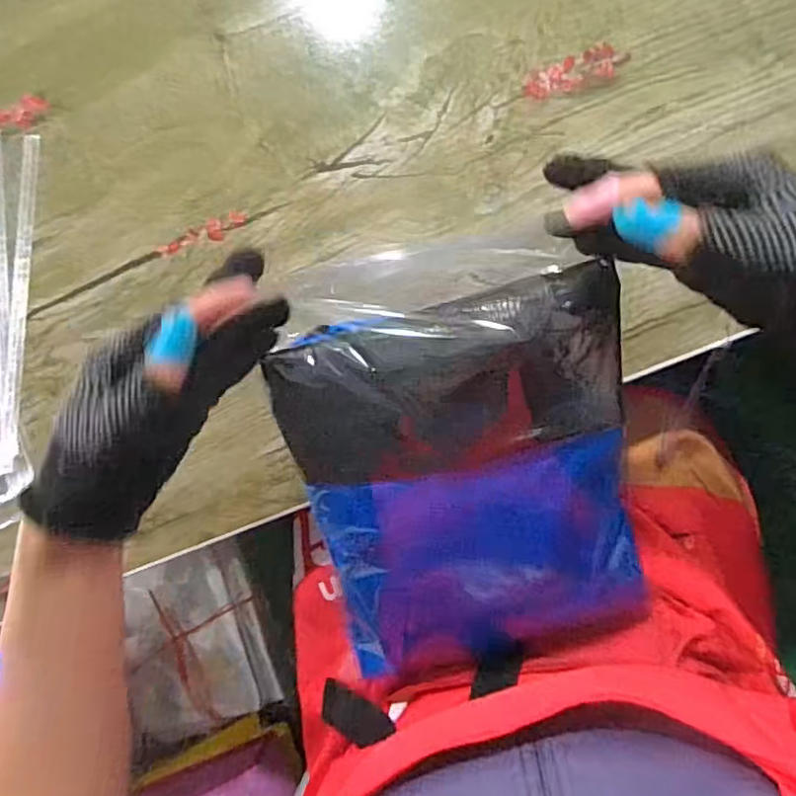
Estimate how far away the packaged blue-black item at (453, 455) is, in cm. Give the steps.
Endpoints: (453, 240), (453, 660)
Physical size ≈ 25.7 cm
Size in pixels = 660 − 240 = 420 px
Focal length ≈ 630 px
Depth = focal length × physical size / size in pixels = 630 × 25.7 / 420 = 38.5 cm
